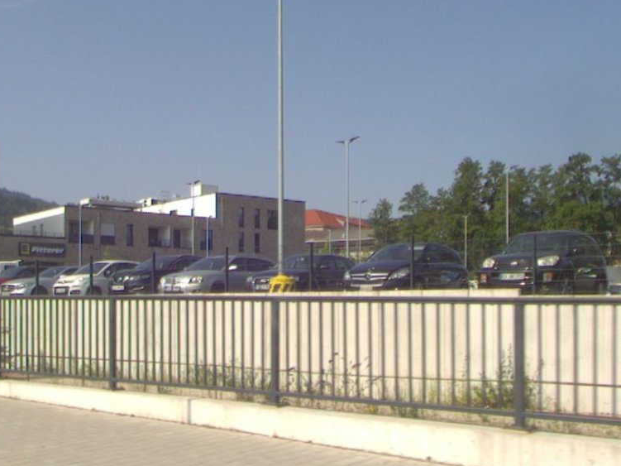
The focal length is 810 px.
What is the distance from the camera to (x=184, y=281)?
2126 centimetres

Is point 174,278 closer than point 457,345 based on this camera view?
No

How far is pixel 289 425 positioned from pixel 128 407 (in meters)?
2.28

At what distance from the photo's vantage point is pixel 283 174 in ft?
64.7

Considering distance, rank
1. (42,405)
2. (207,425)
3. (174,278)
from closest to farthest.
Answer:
(207,425) → (42,405) → (174,278)

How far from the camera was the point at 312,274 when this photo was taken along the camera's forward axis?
1848 cm

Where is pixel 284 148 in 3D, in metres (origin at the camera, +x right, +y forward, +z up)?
(-0.68, 19.73, 1.93)

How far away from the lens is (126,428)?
26.1 ft

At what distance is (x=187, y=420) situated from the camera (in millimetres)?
8272

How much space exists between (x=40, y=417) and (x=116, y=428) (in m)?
1.22

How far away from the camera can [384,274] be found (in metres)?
18.5

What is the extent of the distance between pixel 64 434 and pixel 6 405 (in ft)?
7.79

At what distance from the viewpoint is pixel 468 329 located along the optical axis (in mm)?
16237

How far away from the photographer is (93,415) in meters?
8.75

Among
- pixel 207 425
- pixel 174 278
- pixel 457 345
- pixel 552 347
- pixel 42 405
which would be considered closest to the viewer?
pixel 207 425

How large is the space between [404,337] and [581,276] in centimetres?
367

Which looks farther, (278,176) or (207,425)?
(278,176)

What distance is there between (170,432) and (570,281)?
1152 cm

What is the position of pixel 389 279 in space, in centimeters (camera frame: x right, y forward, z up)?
(169, 1793, -99)

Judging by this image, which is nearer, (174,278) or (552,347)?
(552,347)

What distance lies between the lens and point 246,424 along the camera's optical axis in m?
7.79

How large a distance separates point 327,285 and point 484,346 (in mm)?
3867

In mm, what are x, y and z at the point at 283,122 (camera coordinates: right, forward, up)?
(-699, 19837, 2543)
